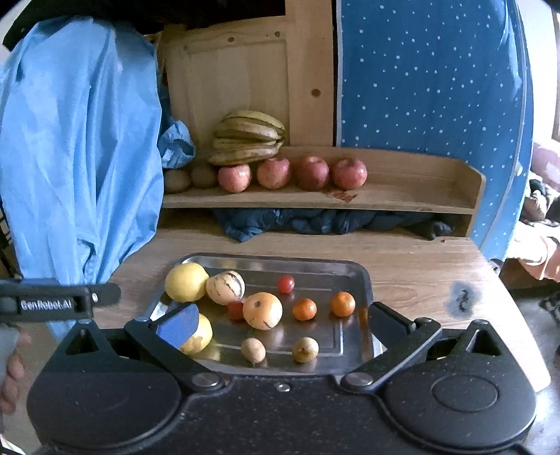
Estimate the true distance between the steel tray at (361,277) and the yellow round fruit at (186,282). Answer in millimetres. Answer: approximately 246 mm
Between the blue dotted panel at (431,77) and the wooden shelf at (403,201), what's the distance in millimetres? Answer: approximately 268 mm
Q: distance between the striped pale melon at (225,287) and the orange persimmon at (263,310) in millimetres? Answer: approximately 62 mm
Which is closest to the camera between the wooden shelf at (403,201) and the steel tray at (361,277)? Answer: the steel tray
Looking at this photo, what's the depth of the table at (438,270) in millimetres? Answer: approximately 384 mm
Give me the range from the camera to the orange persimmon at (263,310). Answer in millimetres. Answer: approximately 293 mm
